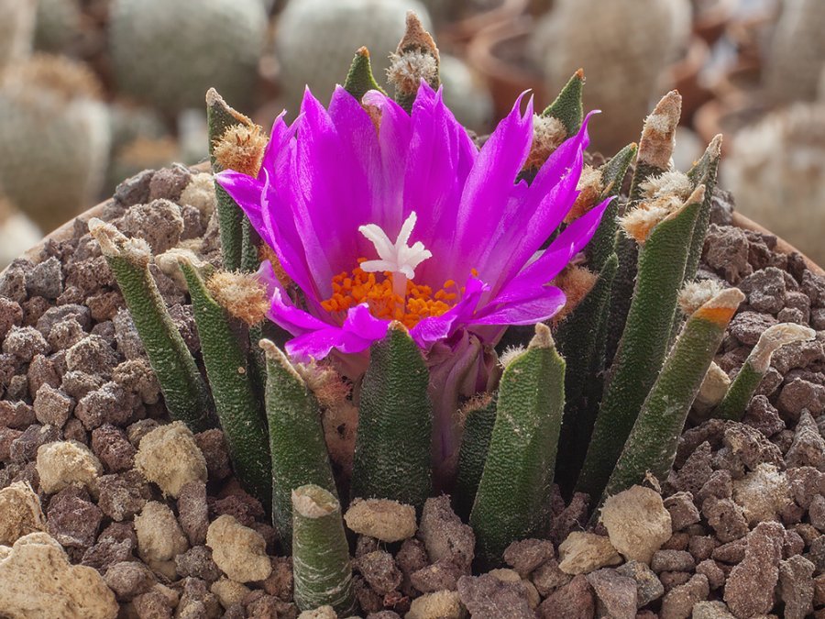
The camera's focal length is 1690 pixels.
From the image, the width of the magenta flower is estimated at 38 mm.
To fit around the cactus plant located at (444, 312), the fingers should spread 70 mm.
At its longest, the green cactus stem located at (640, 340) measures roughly 34 mm.
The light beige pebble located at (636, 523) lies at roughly 175 mm from the camera.
